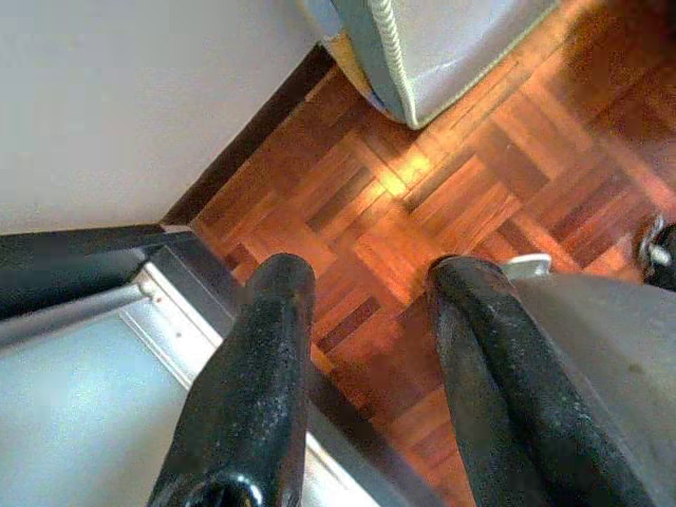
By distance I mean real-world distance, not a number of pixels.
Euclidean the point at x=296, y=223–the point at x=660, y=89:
0.571 meters
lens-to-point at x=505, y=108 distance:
0.627 meters
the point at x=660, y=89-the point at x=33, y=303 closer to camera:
the point at x=33, y=303
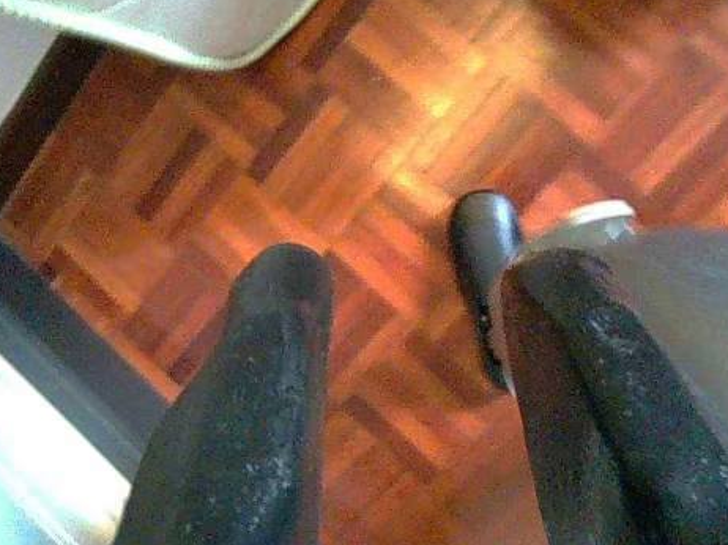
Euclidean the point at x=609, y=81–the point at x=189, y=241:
0.476 meters
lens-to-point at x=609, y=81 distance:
0.611 meters
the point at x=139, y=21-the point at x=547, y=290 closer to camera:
the point at x=547, y=290
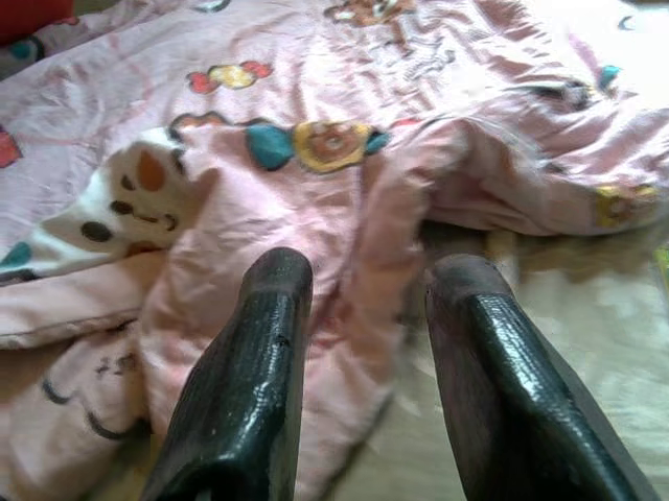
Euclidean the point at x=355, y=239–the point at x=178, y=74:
0.395 meters
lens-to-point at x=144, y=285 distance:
0.304 meters
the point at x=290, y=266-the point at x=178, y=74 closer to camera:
the point at x=290, y=266
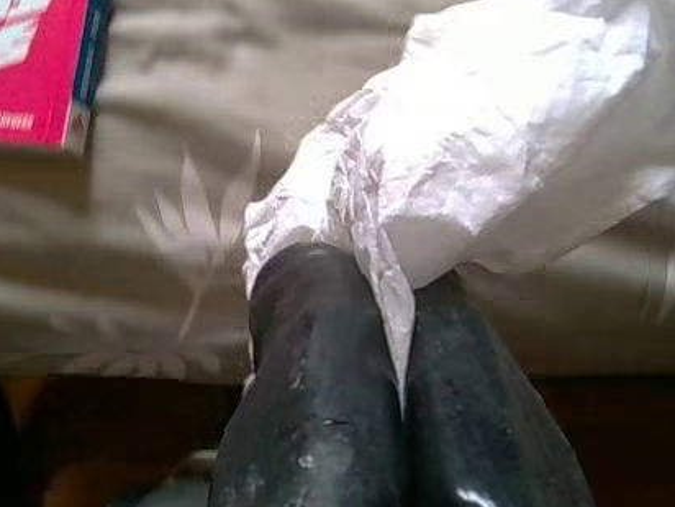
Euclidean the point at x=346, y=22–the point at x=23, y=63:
0.119 meters
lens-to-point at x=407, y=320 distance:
0.065 meters
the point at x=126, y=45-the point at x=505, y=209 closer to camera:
the point at x=505, y=209
